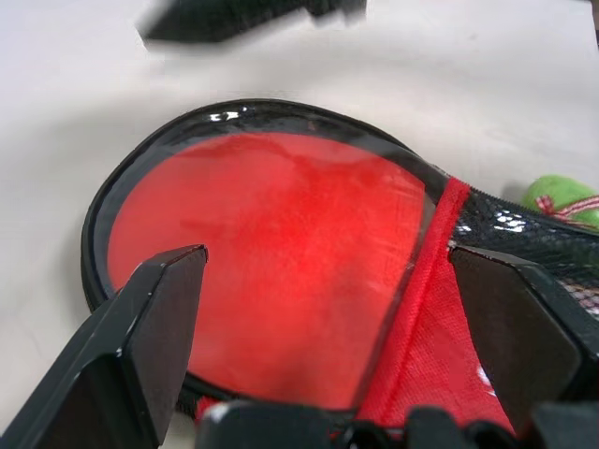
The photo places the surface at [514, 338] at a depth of 3 inches.
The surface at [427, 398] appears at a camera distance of 6 inches.
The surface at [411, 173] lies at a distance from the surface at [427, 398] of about 5 inches.
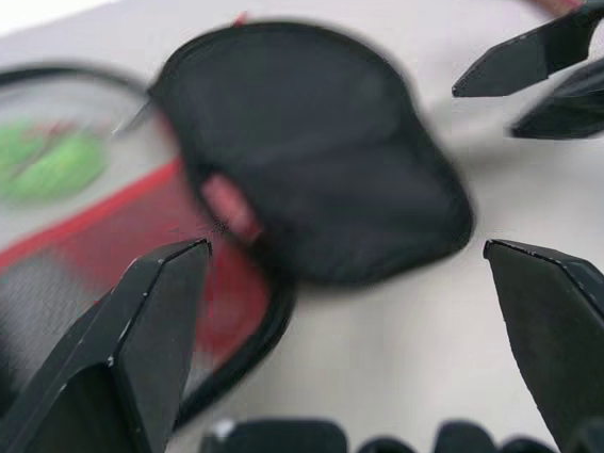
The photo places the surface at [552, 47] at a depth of 8 inches.
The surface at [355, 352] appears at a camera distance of 7 inches.
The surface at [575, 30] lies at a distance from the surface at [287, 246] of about 7 inches.
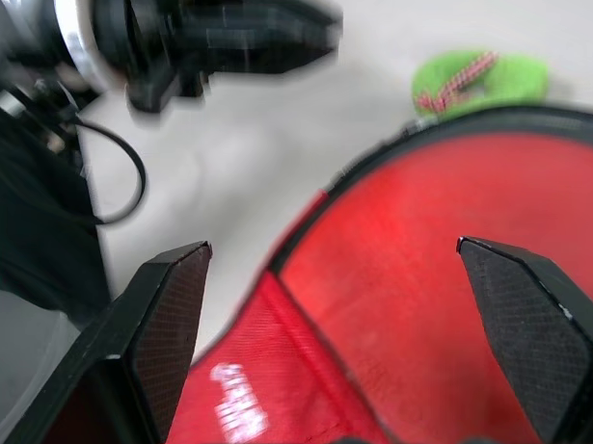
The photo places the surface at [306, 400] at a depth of 6 inches.
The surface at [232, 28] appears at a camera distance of 7 inches.
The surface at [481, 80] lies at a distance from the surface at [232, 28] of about 6 inches.
